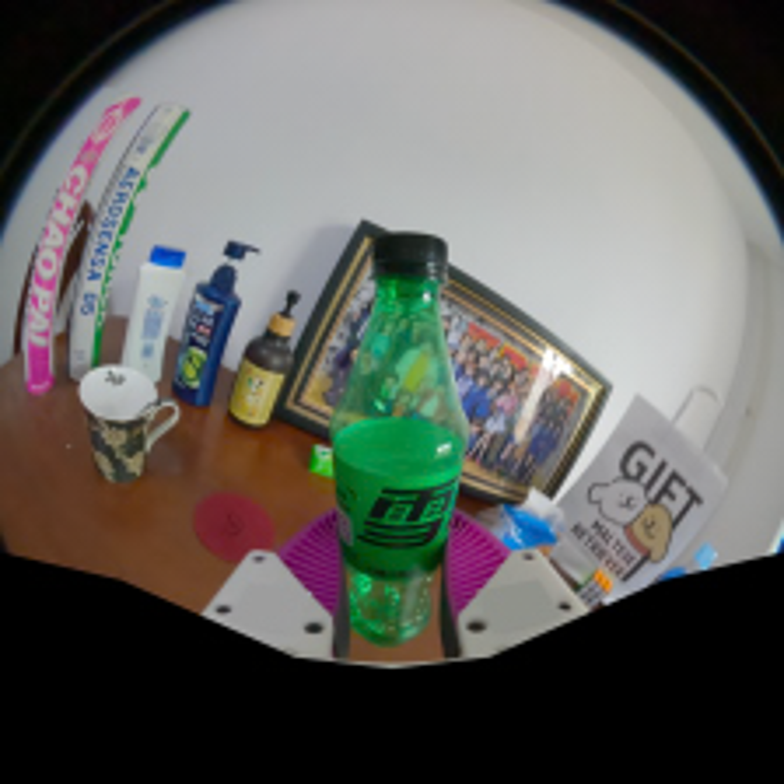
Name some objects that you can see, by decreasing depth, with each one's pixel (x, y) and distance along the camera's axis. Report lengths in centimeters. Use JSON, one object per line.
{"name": "framed group photo", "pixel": [530, 404], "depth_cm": 55.6}
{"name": "small green box", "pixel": [323, 456], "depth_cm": 42.6}
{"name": "blue plastic packet", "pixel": [519, 530], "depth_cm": 41.9}
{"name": "brown pump bottle", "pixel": [267, 358], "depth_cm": 38.7}
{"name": "blue pump bottle", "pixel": [215, 306], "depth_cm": 34.1}
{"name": "white bottle", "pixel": [162, 281], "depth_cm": 29.7}
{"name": "red round coaster", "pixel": [229, 526], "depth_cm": 25.9}

